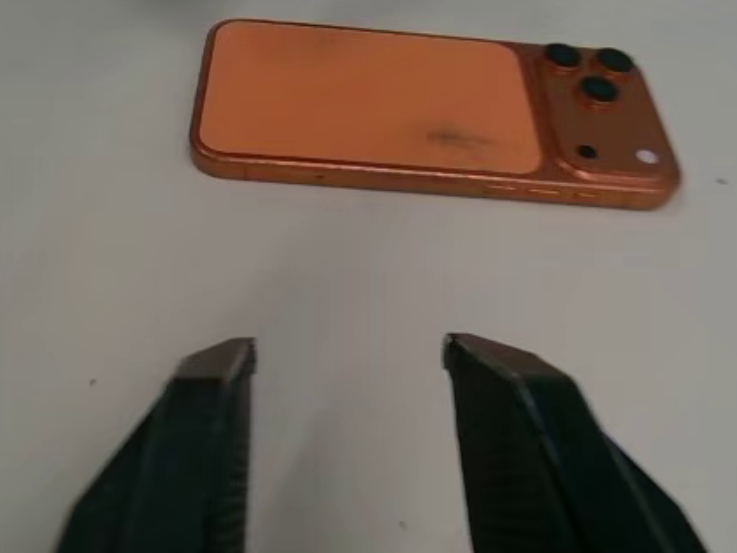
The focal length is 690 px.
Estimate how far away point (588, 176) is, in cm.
20.8
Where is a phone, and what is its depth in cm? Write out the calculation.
Location: (397, 81)
Endpoints: (197, 95), (663, 131)
Apparent size = sqrt((663 - 197)**2 + (131 - 95)**2) = 467 px
Physical size ~ 15.0 cm
Depth = focal length * physical size / apparent size = 690 * 15.0 / 467 = 22.2 cm
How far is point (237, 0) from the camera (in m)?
0.25
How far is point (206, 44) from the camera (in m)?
0.23
